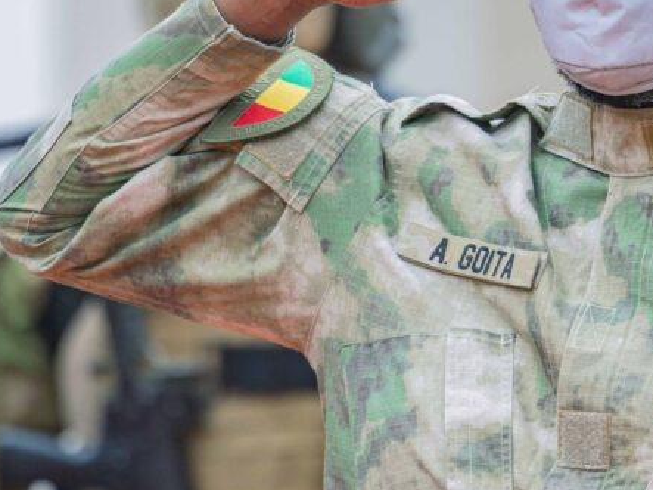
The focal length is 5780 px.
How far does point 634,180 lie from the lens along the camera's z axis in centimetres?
675

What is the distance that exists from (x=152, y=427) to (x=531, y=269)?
4.34 m

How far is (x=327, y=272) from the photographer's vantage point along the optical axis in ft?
22.6

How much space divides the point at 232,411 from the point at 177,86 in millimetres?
4405

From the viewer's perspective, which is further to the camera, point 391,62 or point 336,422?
point 391,62

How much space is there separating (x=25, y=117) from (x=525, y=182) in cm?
1302

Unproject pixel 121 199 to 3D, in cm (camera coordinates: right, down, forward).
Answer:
(-24, -5, 674)

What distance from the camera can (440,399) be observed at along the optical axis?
21.8ft

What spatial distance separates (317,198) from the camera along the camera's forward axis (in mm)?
6886

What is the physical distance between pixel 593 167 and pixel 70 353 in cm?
489

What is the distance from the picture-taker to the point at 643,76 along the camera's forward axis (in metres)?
6.64

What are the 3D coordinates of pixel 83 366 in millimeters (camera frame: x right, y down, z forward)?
(-485, 243, 11556)

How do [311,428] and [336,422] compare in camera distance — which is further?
[311,428]

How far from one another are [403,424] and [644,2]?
0.57m

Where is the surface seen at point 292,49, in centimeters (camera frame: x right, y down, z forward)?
(-4, -23, 694)

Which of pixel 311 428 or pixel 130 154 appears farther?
pixel 311 428

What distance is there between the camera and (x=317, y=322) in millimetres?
6916

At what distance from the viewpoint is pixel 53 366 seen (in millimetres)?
11683

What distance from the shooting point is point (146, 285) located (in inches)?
271

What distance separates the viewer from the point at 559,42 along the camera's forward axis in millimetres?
6637

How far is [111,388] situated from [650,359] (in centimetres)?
477
